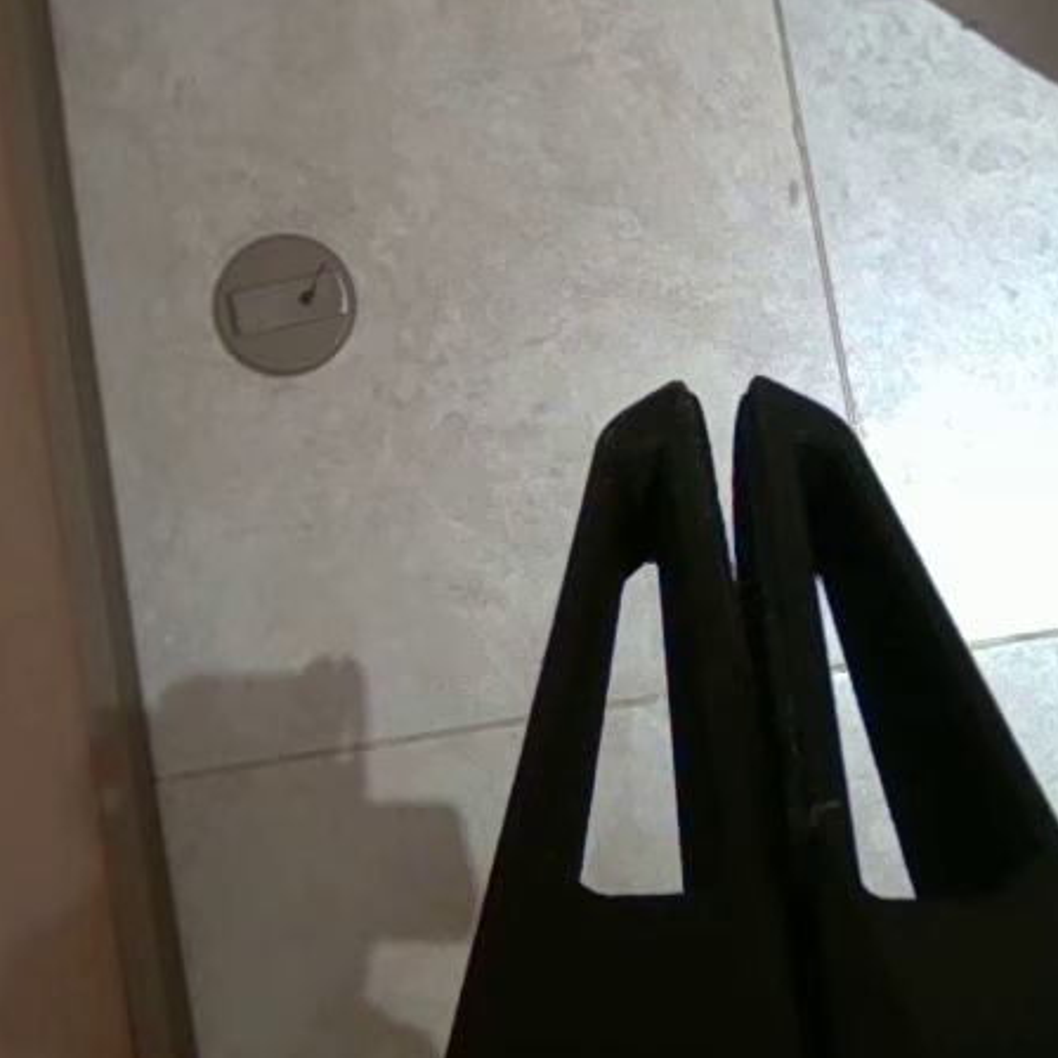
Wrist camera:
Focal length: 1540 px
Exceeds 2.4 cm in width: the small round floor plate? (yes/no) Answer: Yes
